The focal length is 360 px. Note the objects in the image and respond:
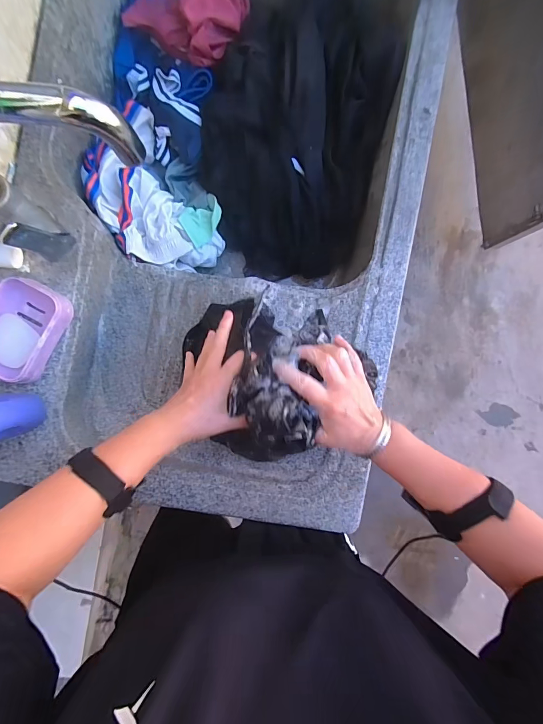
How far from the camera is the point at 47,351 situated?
47.8 centimetres

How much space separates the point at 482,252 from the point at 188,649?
1527 millimetres

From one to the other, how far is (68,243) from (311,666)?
473 mm

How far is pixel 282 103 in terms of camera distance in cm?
55.7

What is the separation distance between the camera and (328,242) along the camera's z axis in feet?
2.101

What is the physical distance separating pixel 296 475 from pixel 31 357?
0.384 metres

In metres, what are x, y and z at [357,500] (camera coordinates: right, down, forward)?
(0.125, 0.202, 0.513)

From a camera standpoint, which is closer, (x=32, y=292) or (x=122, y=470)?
(x=122, y=470)

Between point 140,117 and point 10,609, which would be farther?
point 140,117

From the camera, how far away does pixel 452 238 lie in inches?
54.11

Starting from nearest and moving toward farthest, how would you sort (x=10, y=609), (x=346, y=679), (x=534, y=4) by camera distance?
(x=346, y=679) < (x=10, y=609) < (x=534, y=4)

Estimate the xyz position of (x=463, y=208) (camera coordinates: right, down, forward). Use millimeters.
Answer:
(714, -567, 1363)

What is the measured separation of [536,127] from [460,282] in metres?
0.493

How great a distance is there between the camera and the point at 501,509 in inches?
13.08

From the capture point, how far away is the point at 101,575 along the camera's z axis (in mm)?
1184

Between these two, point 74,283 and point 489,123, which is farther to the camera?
point 489,123

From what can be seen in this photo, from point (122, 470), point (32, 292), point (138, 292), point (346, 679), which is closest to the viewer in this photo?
point (346, 679)

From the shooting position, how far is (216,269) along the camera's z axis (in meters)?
0.677

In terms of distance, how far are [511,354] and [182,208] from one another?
4.301ft

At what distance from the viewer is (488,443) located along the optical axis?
1342 millimetres

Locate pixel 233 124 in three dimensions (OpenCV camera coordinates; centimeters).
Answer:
(-5.7, -35.6, 55.5)

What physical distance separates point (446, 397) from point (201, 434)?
1.203 m

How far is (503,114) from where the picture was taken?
1131 mm
